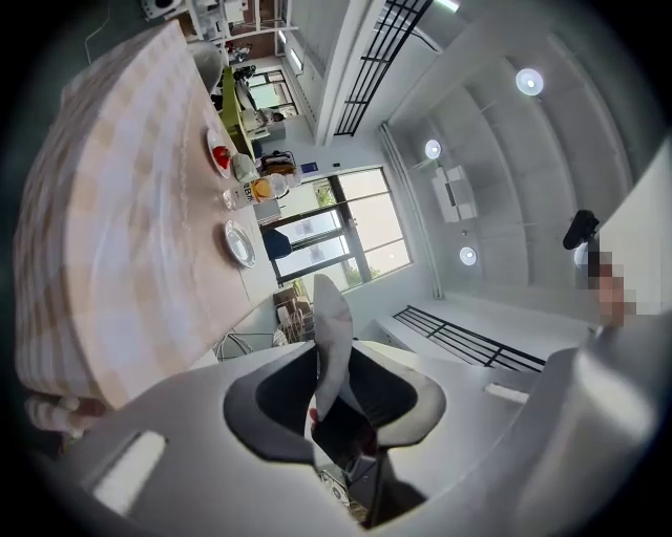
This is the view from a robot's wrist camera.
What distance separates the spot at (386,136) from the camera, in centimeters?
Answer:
About 405.6 centimeters
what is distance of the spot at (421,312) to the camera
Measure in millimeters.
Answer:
About 4332 millimeters
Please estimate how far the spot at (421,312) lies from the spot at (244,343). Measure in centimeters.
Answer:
About 461.5 centimeters
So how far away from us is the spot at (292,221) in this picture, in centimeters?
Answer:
About 424.3 centimeters
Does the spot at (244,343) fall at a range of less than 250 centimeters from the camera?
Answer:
Yes
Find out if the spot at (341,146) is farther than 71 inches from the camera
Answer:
Yes
